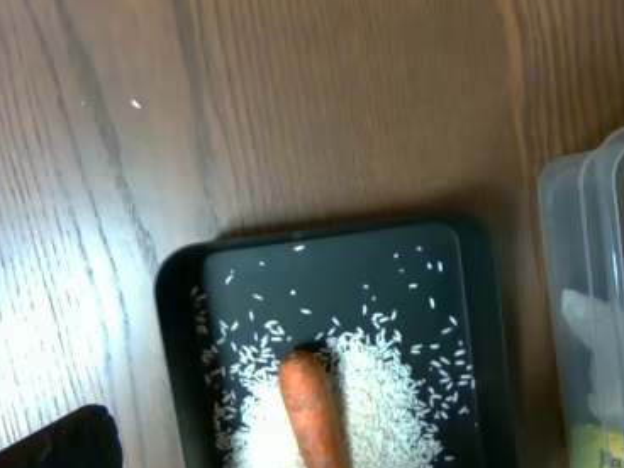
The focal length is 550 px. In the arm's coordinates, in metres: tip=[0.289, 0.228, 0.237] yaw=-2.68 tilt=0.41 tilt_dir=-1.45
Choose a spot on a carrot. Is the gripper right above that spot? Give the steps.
Carrot: at (304, 384)
Where the gripper would land: (311, 263)
Offset right in the picture ≈ -0.005 m
Offset up in the picture ≈ -0.068 m
Picture right, in the arm's axes = (cos(yaw), sin(yaw)) = (cos(-2.68), sin(-2.68)) = (-0.895, -0.445)
Picture up, in the arm's axes = (-sin(yaw), cos(yaw)) = (0.445, -0.895)
Move = offset right × picture right + offset up × picture up = -0.005 × (-0.895, -0.445) + (-0.068) × (0.445, -0.895) = (-0.026, 0.063) m
New position = tip + move = (0.289, 0.228) + (-0.026, 0.063) = (0.263, 0.291) m
Length of the move = √((-0.026)² + 0.063²) = 0.068 m
Lined up (within 0.02 m)? 0.068 ≥ 0.02, so no
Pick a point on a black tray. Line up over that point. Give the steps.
Black tray: at (345, 261)
Where the gripper would land: (311, 263)
Offset right in the picture ≈ 0.021 m
Offset up in the picture ≈ 0.001 m
Picture right, in the arm's axes = (cos(yaw), sin(yaw)) = (cos(-2.68), sin(-2.68)) = (-0.895, -0.445)
Picture up, in the arm's axes = (-sin(yaw), cos(yaw)) = (0.445, -0.895)
Move = offset right × picture right + offset up × picture up = 0.021 × (-0.895, -0.445) + 0.001 × (0.445, -0.895) = (-0.018, -0.010) m
New position = tip + move = (0.289, 0.228) + (-0.018, -0.010) = (0.271, 0.218) m
Length of the move = √((-0.018)² + (-0.010)²) = 0.021 m
Lined up before moving (within 0.02 m)? 0.021 ≥ 0.02, so no
